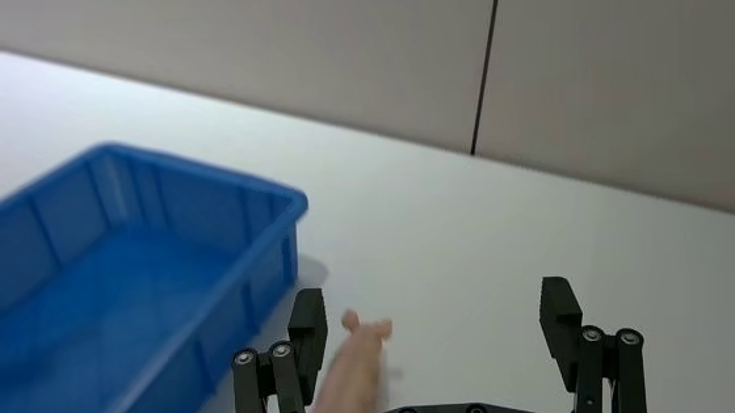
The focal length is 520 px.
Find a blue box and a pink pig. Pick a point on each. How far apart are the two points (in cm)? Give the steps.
Blue box: pixel (147, 262), depth ≈ 38.1 cm
Pink pig: pixel (345, 400), depth ≈ 25.4 cm
Offset in the image plane ≈ 17.1 cm
Depth offset = 38.1 − 25.4 = 12.7 cm
Straight-line distance = √(offset in the image plane² + depth offset²) = √(17.1² + 12.7²) = 21.3 cm
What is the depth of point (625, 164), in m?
0.512
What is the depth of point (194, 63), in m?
0.603
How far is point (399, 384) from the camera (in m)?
0.318
